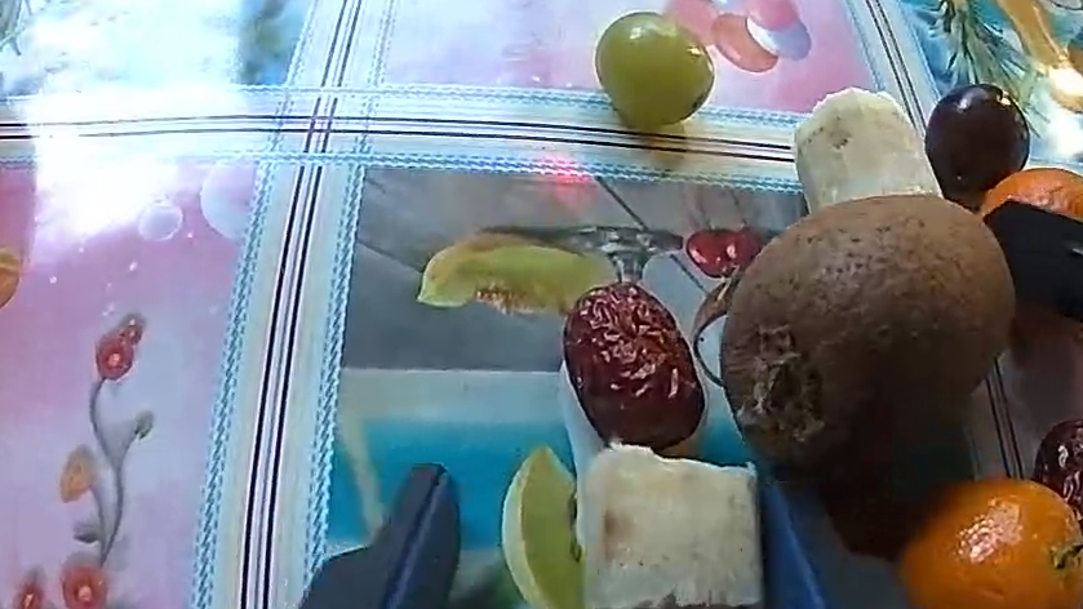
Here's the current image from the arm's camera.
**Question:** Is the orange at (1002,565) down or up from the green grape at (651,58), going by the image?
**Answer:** down

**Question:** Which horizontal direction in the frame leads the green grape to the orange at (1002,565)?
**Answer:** right

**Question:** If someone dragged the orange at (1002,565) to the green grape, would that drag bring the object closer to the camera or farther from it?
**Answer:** farther

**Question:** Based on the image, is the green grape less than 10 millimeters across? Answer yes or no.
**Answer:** no

